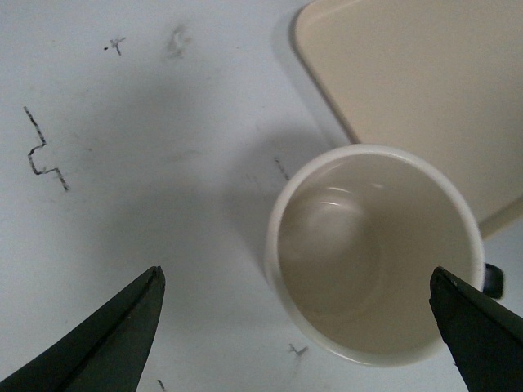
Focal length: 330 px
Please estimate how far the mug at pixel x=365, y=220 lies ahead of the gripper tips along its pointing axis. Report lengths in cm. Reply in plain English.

I'd say 11 centimeters.

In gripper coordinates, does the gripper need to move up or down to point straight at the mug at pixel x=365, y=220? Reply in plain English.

Move the gripper down.

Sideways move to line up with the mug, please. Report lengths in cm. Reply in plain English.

6 centimeters right or so.

